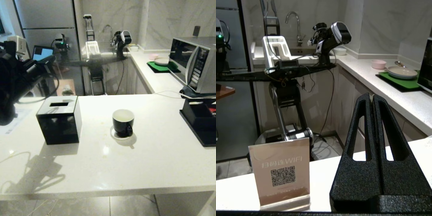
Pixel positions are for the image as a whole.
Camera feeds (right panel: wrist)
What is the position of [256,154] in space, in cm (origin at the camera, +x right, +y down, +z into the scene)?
(-11.4, 7.9, 35.6)

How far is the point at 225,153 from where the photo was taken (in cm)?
186.0

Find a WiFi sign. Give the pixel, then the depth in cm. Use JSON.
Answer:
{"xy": [282, 171], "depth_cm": 38.7}

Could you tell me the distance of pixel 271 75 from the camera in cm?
127.1

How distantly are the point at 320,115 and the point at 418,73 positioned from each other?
100.4cm

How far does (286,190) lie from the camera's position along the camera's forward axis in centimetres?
41.0

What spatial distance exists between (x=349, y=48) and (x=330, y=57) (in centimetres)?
31.5

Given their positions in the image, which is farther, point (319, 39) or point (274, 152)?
point (319, 39)

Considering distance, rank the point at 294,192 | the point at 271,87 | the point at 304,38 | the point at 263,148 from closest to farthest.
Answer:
1. the point at 263,148
2. the point at 294,192
3. the point at 271,87
4. the point at 304,38

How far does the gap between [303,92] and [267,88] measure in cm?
30.2

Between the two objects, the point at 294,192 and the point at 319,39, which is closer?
the point at 294,192

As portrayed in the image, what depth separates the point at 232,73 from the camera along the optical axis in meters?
1.411

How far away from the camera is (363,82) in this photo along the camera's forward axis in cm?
122.3

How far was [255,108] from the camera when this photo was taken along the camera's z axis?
178.8 cm

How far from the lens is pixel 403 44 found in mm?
1644

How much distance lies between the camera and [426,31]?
1.363 metres

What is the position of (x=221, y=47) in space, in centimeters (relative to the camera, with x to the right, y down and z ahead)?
(-48.8, -29.0, 103.2)

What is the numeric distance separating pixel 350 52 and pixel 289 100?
761mm
